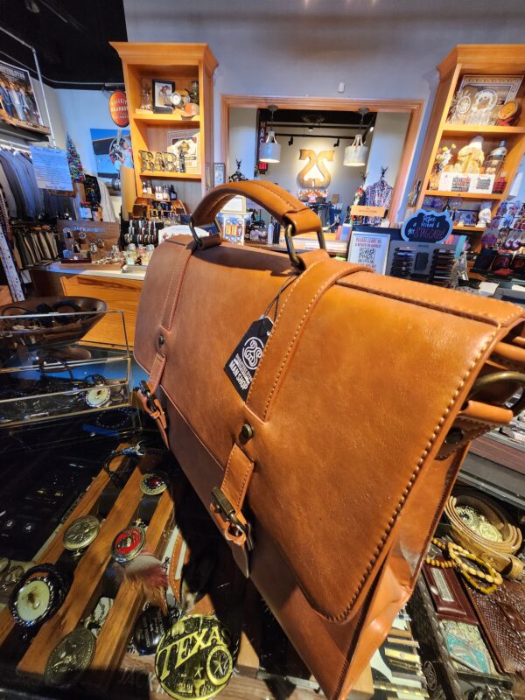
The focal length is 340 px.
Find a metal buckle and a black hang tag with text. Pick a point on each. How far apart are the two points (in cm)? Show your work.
Metal buckle: pixel (227, 511), depth ≈ 30.9 cm
Black hang tag with text: pixel (248, 355), depth ≈ 32.6 cm
Difference across the image ≈ 14.1 cm
Depth difference = 32.6 − 30.9 = 1.7 cm
Straight-line distance = √(difference across the image² + depth difference²) = √(14.1² + 1.7²) = 14.2 cm
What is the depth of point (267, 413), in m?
0.29
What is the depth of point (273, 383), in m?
0.29
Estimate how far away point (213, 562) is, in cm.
43.7
